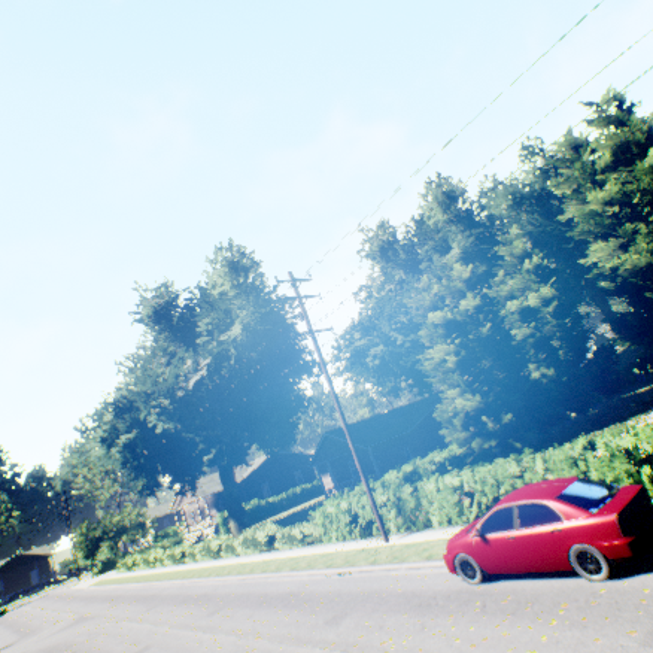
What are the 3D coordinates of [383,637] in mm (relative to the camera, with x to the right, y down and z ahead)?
(1191, 6586, 10439)

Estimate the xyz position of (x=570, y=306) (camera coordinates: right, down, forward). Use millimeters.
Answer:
(20145, -1715, 39959)

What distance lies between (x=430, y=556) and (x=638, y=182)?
126ft

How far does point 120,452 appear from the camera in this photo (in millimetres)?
38814

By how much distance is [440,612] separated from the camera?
10.7 metres

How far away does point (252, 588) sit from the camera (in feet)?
66.4

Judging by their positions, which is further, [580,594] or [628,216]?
[628,216]

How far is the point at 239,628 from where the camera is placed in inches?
592

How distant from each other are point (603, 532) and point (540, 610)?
185cm

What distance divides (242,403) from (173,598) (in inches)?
527

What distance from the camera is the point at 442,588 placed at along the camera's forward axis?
12.1m

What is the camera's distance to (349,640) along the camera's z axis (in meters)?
11.0

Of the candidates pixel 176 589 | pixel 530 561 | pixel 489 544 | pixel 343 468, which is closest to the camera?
pixel 530 561

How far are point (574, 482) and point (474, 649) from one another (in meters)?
4.09

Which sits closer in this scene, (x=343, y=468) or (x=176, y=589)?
(x=176, y=589)

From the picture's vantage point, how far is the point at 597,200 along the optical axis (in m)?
40.6

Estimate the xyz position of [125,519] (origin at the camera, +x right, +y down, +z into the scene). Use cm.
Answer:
(-2809, 2681, 6711)

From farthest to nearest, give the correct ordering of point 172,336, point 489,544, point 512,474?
point 172,336 → point 512,474 → point 489,544

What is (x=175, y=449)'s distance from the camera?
37690 millimetres

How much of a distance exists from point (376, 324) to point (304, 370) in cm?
984

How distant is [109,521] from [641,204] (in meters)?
71.7

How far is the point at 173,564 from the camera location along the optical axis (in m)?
39.2

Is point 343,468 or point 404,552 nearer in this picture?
point 404,552
